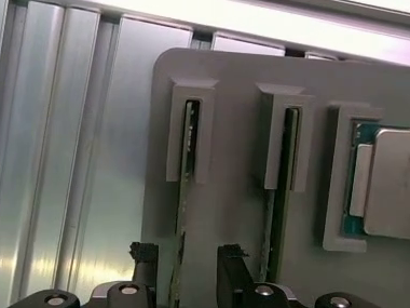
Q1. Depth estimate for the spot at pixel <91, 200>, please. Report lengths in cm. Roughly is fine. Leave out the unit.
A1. 18

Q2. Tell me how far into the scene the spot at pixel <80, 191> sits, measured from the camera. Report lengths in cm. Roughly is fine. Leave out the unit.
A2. 18

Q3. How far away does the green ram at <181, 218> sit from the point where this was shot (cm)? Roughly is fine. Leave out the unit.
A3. 16

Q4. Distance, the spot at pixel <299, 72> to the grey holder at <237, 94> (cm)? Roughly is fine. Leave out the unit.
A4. 3

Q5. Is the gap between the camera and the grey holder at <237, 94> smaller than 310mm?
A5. Yep.

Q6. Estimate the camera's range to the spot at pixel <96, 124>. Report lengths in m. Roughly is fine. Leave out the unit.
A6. 0.18

